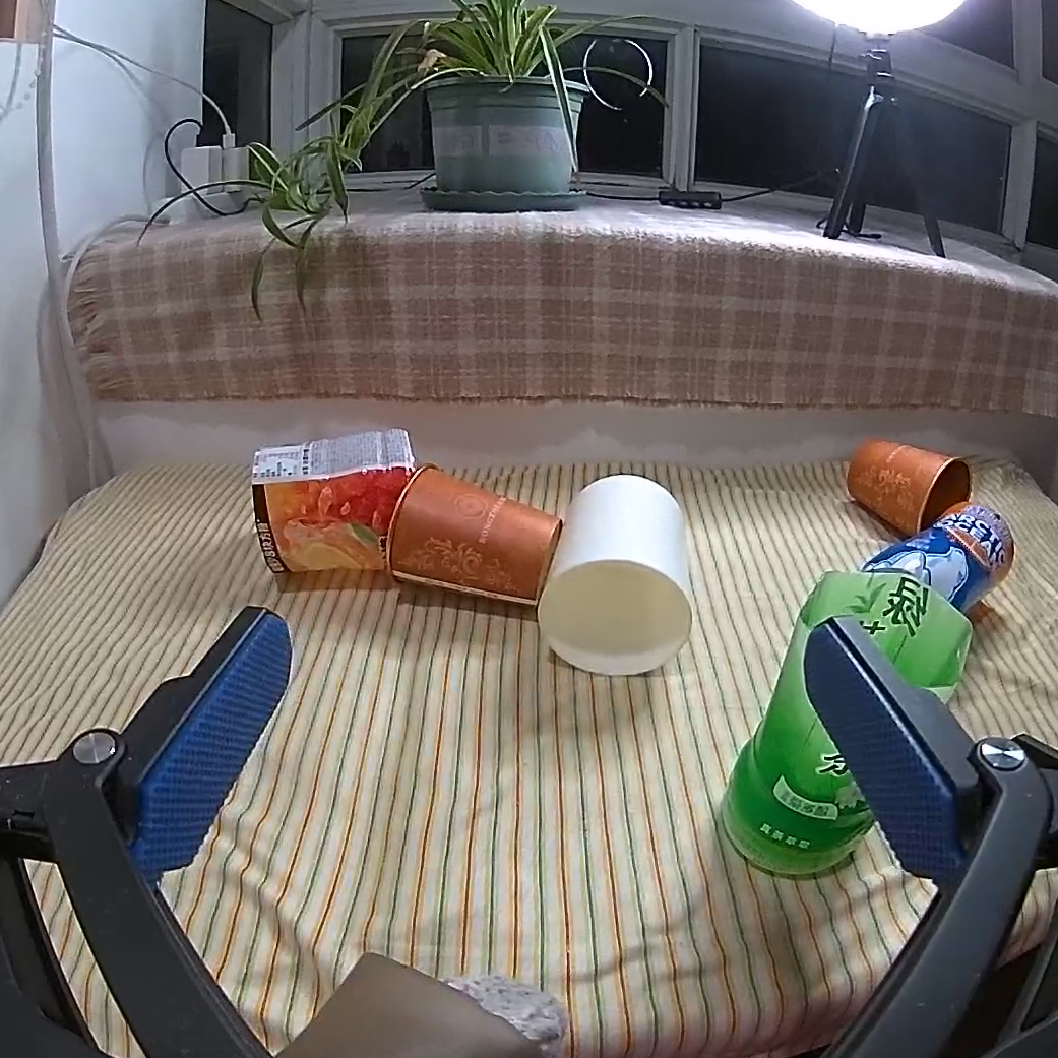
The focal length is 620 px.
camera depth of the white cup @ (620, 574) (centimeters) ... 28.0
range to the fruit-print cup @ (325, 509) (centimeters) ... 33.0
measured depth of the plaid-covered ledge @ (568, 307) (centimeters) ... 44.5
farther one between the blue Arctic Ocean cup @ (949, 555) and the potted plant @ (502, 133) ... potted plant
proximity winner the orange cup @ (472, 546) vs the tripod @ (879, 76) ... orange cup
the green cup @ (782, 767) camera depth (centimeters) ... 18.2
